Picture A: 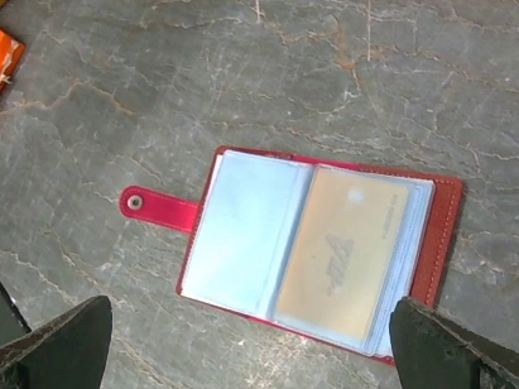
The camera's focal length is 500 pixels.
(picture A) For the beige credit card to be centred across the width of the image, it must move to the left.
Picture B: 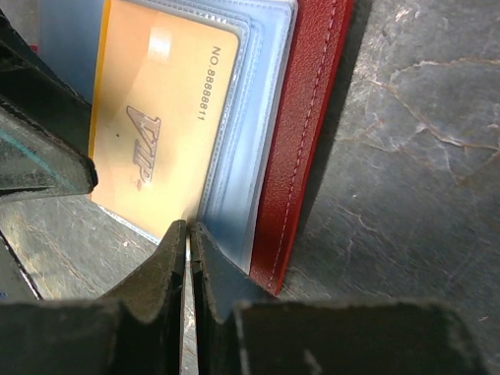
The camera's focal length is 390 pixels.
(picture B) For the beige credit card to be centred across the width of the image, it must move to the right.
